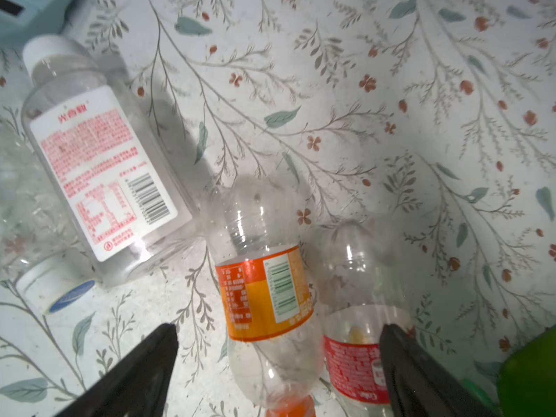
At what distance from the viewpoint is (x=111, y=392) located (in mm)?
62

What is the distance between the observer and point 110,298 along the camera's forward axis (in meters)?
0.177

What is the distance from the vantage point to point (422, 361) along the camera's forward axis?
7.3 centimetres

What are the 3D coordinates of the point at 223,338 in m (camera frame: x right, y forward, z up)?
(-0.042, 0.182, -0.093)

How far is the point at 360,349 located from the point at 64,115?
0.719ft

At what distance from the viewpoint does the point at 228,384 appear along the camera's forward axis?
0.588ft

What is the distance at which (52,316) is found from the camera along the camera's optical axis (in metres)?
0.171

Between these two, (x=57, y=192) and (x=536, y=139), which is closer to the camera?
(x=57, y=192)

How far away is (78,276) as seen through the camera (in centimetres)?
14.1

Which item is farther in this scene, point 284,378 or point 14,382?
point 14,382

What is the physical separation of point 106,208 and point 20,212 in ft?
0.308

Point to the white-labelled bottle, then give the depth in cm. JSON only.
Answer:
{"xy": [103, 173], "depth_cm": 14.1}

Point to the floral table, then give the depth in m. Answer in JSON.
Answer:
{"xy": [427, 126], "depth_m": 0.222}

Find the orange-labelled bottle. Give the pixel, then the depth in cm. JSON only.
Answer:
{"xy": [265, 288], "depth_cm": 13.1}

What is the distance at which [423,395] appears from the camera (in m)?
0.071

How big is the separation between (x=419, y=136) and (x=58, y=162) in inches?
11.02

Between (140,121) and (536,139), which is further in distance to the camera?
(536,139)

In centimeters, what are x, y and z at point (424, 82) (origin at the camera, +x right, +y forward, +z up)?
(14.5, 22.7, 11.7)

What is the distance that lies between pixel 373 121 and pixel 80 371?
298 millimetres

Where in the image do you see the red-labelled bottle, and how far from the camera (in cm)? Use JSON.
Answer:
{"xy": [352, 357], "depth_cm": 13.9}

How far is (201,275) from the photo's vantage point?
0.185 m
